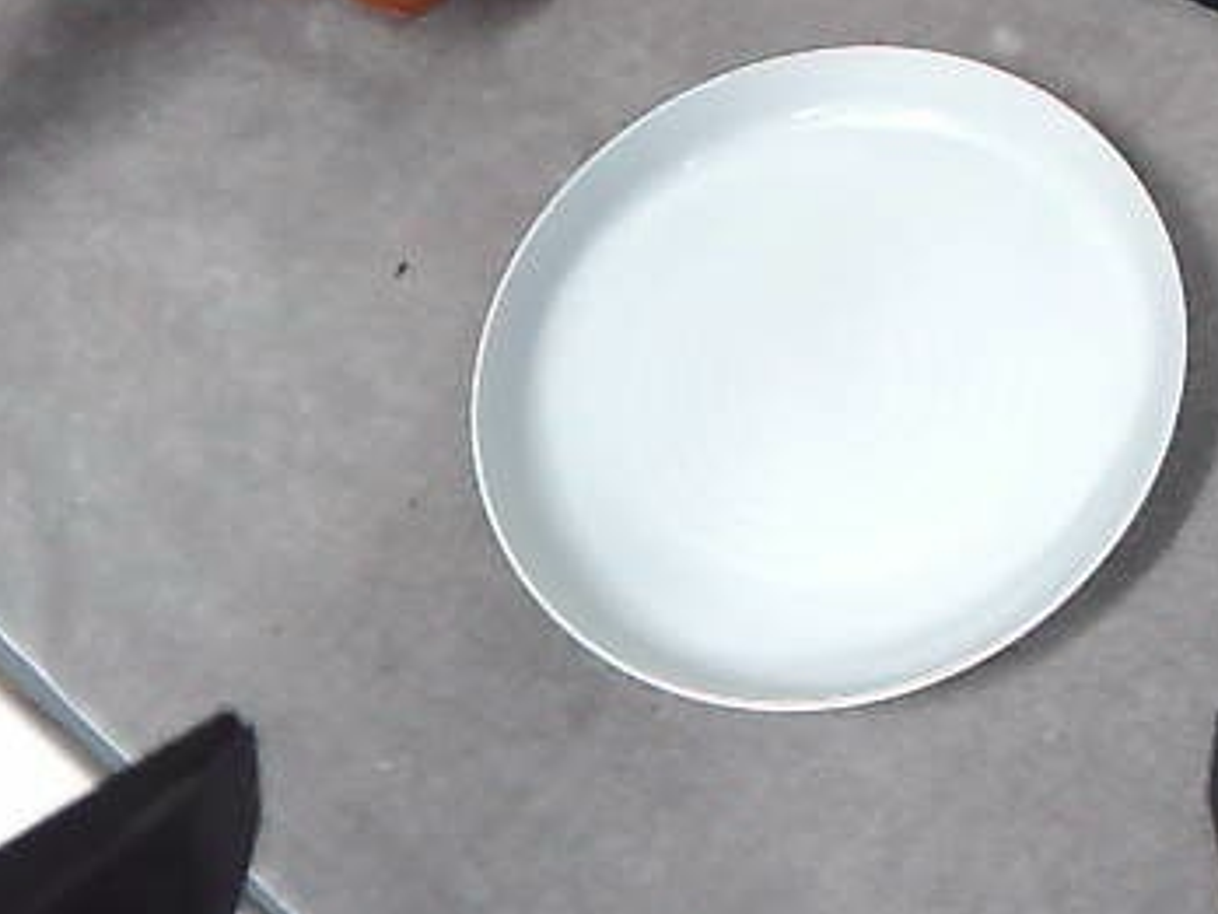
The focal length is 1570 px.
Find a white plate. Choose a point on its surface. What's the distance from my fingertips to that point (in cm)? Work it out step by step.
Where the fingertips would meet: at (747, 760), depth ≈ 12.3 cm
White plate: at (831, 376), depth ≈ 41.3 cm
Ahead = object depth - fingertip depth = 41.3 - 12.3 = 29.0 cm
Right of the fingertips ≈ 2.4 cm
Down from the fingertips ≈ -3.1 cm
Distance = √(ahead² + right² + down²) = √(29.0² + 2.4² + (-3.1)²) = 29.3 cm
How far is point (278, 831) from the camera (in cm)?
40.7
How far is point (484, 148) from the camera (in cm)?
48.2
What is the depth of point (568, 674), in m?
0.402
